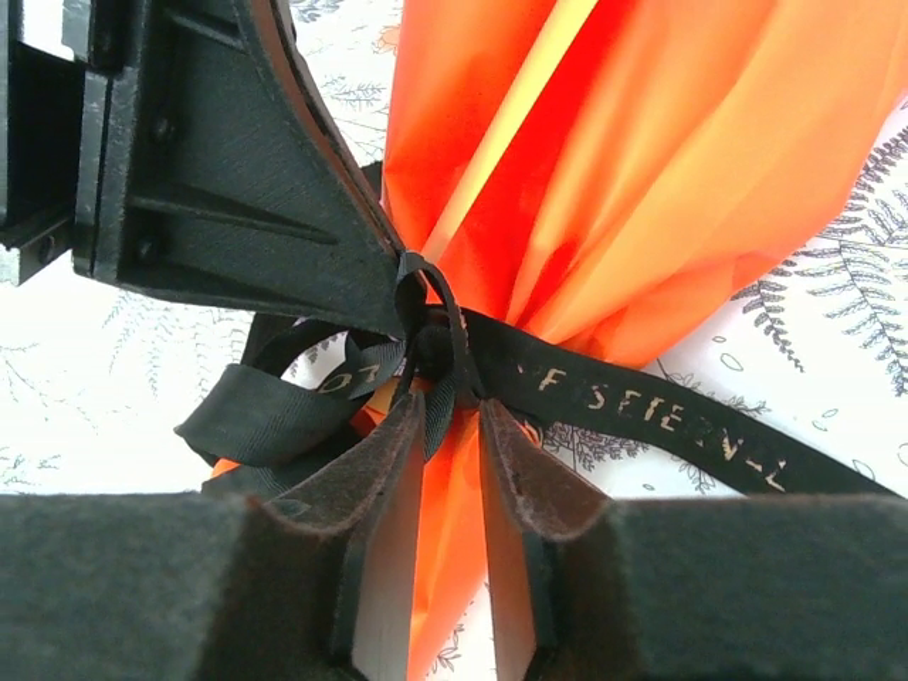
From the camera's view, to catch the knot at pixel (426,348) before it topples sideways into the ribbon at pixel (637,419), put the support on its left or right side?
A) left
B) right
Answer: B
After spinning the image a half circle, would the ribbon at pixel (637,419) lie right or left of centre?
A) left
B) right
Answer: A
